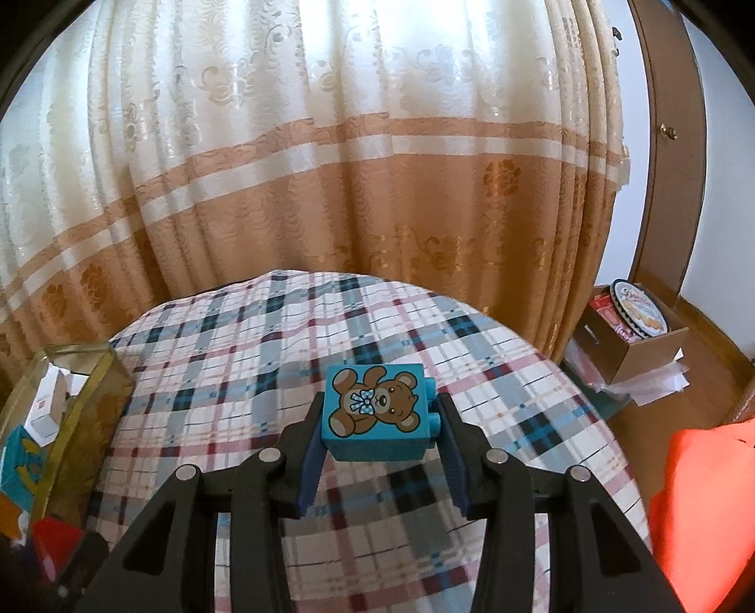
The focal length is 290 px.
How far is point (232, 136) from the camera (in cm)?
27.8
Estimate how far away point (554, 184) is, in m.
0.397
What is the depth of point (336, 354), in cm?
22.6
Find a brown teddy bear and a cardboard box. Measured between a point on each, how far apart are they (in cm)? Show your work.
Brown teddy bear: pixel (368, 403), depth ≈ 10.1 cm
Cardboard box: pixel (619, 360), depth ≈ 53.7 cm
Gap in the image plane ≈ 60.3 cm
Depth gap = 53.7 - 10.1 = 43.6 cm
Distance = sqrt(gap in the image plane^2 + depth gap^2) = sqrt(60.3^2 + 43.6^2) = 74.4 cm
